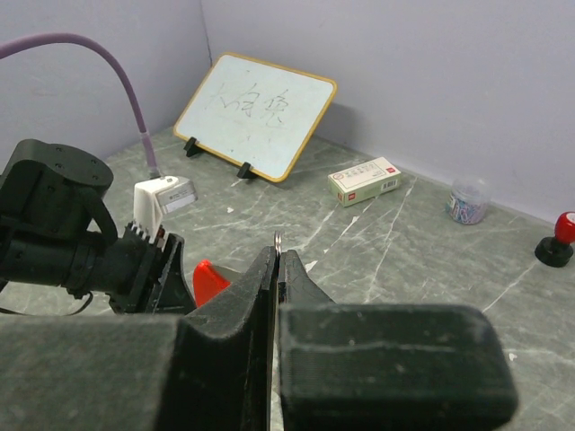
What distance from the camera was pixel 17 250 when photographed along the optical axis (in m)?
0.27

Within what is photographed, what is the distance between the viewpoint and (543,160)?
0.53 m

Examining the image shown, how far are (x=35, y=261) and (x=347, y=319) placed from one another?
0.32 m

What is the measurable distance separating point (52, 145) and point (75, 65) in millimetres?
459

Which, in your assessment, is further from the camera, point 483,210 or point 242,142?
point 242,142

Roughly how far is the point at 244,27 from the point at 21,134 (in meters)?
0.47

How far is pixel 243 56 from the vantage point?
0.73 metres

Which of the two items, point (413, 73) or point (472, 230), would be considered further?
point (413, 73)

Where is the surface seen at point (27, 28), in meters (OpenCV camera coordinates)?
(-0.426, -0.295, 0.558)

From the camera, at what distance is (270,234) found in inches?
21.57

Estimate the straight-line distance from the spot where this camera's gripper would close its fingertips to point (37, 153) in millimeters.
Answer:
229

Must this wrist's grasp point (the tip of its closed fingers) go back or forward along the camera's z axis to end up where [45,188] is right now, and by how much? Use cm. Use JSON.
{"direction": "forward", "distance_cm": 11.5}

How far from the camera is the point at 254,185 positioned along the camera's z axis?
0.64 metres

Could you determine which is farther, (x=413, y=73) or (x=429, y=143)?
(x=429, y=143)

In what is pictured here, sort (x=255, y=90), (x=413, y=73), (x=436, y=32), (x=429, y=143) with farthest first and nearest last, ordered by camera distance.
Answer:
(x=255, y=90), (x=429, y=143), (x=413, y=73), (x=436, y=32)

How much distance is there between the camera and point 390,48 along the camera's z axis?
58.2cm

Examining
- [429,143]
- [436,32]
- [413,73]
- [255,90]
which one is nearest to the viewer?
[436,32]

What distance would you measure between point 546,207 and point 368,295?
0.34 metres

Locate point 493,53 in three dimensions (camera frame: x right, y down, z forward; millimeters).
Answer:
(281, -225, 492)

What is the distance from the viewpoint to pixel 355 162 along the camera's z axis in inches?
27.04

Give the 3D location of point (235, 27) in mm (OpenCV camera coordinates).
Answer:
(-127, -403, 761)

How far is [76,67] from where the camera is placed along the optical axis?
0.63 meters

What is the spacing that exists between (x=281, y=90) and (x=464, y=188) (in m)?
0.37

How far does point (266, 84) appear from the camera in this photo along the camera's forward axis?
2.240ft

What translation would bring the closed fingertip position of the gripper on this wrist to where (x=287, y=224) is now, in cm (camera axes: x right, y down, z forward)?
(-0.7, 0.1, 41.5)

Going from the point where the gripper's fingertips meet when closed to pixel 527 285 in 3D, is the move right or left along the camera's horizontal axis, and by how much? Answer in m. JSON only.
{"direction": "right", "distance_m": 0.314}

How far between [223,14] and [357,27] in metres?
0.33
